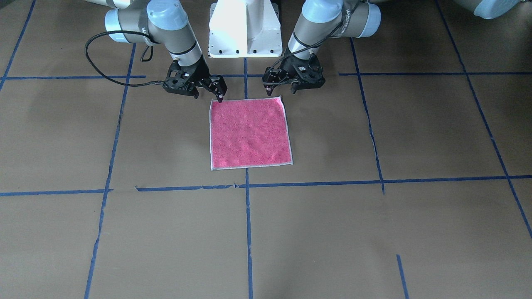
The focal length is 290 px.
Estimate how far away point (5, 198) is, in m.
0.789
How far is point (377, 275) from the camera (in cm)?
74.6
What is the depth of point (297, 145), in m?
0.891
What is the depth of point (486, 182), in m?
0.877
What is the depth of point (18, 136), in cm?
86.6
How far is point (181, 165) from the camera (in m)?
0.851
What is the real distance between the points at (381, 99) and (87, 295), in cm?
102.5
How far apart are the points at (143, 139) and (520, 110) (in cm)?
126.3
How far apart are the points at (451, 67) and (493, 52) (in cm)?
19.5
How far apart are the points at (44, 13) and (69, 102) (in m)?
0.436
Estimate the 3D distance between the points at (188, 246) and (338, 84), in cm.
70.9
